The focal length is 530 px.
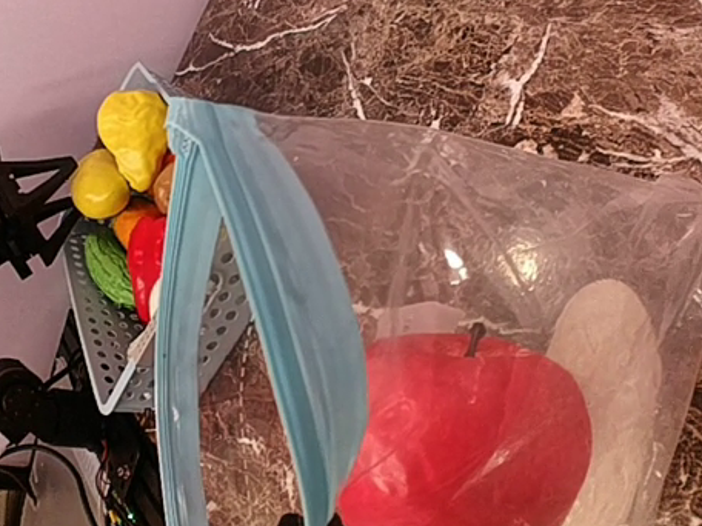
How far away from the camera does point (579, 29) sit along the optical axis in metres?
0.264

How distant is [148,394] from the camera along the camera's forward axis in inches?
14.27

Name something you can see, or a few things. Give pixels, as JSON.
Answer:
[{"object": "red apple", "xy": [470, 459]}]

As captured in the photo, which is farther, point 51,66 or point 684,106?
point 51,66

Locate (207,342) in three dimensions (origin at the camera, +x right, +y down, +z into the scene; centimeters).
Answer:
(-10.4, 5.8, 36.9)

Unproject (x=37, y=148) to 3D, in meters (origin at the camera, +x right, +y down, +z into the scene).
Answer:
(-0.381, -0.143, 0.556)

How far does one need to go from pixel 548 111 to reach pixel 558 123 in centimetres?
1.0

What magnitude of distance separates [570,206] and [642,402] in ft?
0.332

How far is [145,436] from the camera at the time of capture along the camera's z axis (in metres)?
0.463

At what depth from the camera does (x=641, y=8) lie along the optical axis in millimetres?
240

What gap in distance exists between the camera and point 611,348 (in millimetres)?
215

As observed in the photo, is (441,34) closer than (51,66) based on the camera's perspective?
Yes

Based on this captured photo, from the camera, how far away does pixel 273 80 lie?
0.450 metres

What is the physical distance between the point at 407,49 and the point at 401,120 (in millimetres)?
58

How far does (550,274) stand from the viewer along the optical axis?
0.247m

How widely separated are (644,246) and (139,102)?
0.376 m

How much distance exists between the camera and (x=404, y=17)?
359 mm

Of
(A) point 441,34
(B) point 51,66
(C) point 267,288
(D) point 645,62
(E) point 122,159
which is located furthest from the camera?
(B) point 51,66
